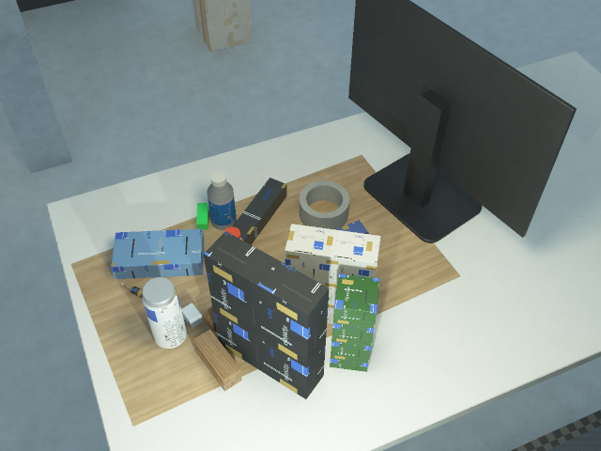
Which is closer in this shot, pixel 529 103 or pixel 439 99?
pixel 529 103

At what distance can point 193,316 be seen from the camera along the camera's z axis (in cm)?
127.5

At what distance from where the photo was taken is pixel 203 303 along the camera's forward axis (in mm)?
1322

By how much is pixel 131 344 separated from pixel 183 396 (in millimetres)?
146

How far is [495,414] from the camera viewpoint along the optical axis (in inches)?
79.54

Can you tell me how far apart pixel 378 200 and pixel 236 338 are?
0.470 metres

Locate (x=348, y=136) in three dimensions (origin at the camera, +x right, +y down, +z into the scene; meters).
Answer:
(0.113, -0.208, 1.620)

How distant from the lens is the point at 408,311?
1314 millimetres

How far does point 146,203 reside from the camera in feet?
4.872

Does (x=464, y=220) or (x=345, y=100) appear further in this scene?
(x=345, y=100)

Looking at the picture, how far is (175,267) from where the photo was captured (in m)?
1.339

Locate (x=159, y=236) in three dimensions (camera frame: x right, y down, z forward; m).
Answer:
(-0.281, 0.021, 1.375)

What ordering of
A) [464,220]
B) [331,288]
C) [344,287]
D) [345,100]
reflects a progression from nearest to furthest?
[344,287]
[331,288]
[464,220]
[345,100]

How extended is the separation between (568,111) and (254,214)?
636 mm

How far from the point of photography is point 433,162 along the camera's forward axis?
136.7 cm

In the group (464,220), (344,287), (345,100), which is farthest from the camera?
(345,100)

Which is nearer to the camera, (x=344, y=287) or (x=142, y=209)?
(x=344, y=287)

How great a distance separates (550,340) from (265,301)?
574 mm

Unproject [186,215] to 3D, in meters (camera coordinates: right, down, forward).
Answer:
(-0.241, -0.021, 1.463)

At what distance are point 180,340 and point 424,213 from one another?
57.0 cm

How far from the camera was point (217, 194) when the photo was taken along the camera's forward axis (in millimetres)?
1362

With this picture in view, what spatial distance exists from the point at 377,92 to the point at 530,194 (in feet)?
1.301

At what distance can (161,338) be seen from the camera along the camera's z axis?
1.229 metres
